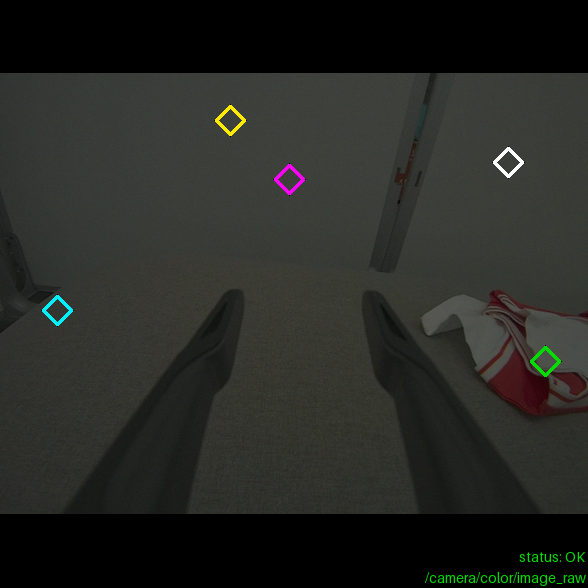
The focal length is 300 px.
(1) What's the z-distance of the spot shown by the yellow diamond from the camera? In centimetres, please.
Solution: 63.3 cm
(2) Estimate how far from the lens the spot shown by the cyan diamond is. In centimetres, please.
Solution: 33.2 cm
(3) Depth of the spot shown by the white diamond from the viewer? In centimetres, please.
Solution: 66.5 cm
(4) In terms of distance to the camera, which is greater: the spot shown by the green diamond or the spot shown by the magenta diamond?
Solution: the spot shown by the magenta diamond
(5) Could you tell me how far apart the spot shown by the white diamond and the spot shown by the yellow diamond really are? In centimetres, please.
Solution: 63.6 cm
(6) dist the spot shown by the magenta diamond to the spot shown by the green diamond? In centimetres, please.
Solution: 58.5 cm
